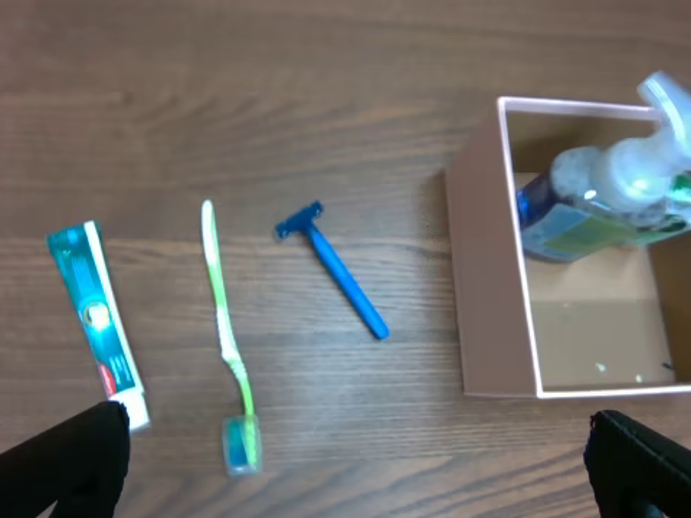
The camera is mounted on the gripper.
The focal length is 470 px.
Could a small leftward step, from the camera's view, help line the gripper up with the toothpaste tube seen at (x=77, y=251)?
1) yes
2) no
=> 1)
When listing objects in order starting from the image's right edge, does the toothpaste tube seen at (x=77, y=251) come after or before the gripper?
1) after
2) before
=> 1)
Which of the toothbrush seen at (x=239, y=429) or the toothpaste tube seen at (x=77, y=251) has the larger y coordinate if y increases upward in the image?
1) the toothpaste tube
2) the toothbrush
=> 1)
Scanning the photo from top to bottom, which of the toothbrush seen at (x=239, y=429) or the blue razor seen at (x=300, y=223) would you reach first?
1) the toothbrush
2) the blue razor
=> 2)
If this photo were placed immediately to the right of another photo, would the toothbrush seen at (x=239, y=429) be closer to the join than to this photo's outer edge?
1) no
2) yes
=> 2)
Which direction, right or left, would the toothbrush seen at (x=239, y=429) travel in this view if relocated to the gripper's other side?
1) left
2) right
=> 2)
